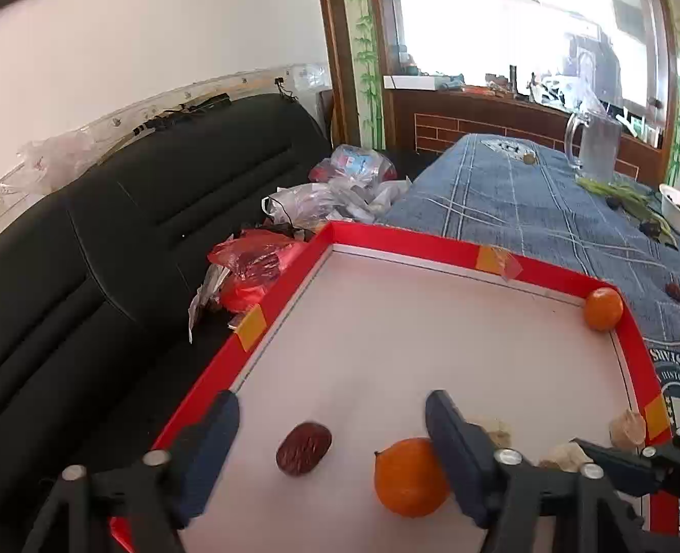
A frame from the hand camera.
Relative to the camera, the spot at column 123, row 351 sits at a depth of five hundred seventy-three millimetres.
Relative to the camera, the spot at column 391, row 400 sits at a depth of one hundred fifty-three millimetres.
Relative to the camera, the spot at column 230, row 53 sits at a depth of nine hundred ninety-seven millimetres.
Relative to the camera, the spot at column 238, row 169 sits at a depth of nine hundred nine millimetres.
